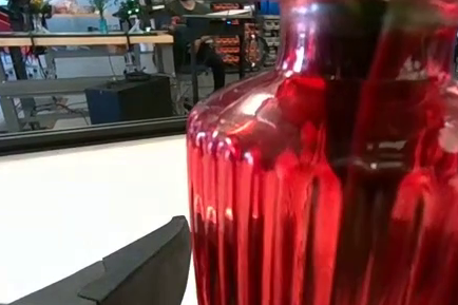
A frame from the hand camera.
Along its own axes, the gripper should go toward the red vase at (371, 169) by one centimetre to the right and four centimetres up.
